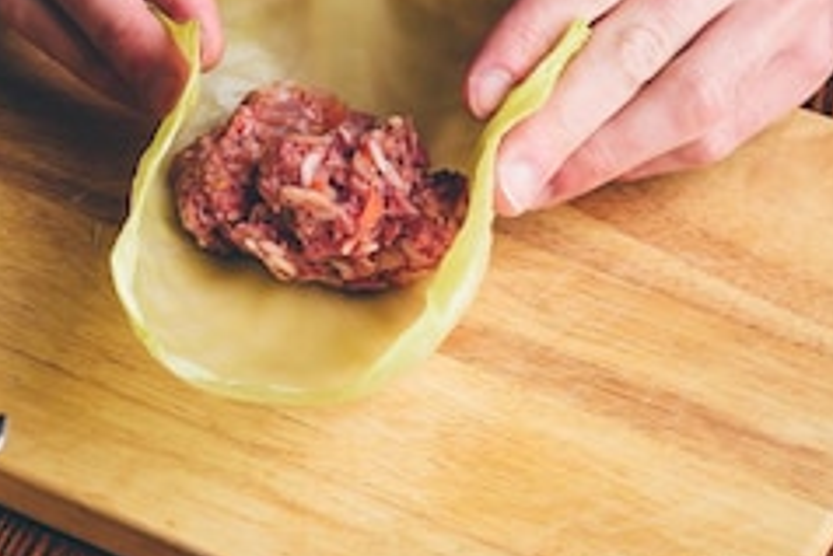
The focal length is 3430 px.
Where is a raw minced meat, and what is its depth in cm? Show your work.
Position in the image: (320, 190)
Edge pixels: (176, 162), (460, 222)
Apparent span = √((460 - 176)² + (222 - 162)²) = 290 px
True span ≈ 8.5 cm
Depth = focal length × true span / apparent span = 3430 × 8.5 / 290 = 100.5 cm
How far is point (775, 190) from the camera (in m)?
1.047
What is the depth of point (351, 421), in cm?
96.2
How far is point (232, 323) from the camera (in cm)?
99.8
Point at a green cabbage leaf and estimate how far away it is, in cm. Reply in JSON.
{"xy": [379, 71], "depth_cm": 108.1}
